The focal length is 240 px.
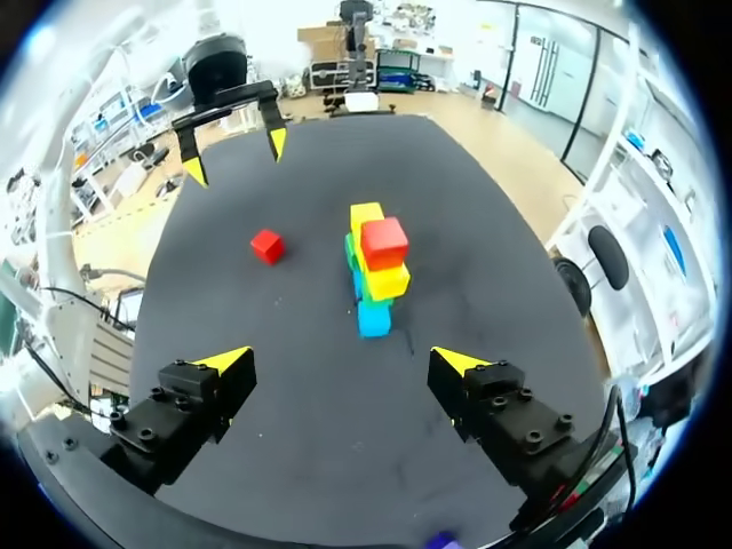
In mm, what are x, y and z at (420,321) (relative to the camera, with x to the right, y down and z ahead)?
(79, 63, 264)

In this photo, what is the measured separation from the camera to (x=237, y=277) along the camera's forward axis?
11.85 inches

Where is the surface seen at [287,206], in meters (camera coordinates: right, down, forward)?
(-0.103, -0.098, 0.378)

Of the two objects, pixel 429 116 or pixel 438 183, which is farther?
pixel 429 116

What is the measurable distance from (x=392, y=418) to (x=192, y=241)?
1.265 feet

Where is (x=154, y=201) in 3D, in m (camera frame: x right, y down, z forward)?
(-1.830, -0.607, 1.653)

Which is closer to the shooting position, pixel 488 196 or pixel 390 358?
pixel 390 358

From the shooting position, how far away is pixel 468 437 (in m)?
0.061

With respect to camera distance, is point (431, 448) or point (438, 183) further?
point (438, 183)

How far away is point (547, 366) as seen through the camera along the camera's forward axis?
21.5 cm

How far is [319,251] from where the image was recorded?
0.324 meters

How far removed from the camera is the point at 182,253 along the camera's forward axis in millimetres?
327

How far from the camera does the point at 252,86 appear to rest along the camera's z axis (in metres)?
0.215

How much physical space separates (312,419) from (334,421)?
0.071ft

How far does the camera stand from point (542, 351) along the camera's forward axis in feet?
0.747

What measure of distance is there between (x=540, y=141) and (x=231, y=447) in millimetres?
4284

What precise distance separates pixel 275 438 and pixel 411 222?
1.100ft

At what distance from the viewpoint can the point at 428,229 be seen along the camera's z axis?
345 millimetres

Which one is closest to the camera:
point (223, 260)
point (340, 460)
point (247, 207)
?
point (340, 460)

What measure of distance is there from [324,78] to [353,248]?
338.7cm

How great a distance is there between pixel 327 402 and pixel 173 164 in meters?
3.002

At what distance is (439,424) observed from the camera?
196 mm

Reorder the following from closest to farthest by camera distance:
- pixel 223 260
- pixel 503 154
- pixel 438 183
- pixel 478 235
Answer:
pixel 223 260 < pixel 478 235 < pixel 438 183 < pixel 503 154
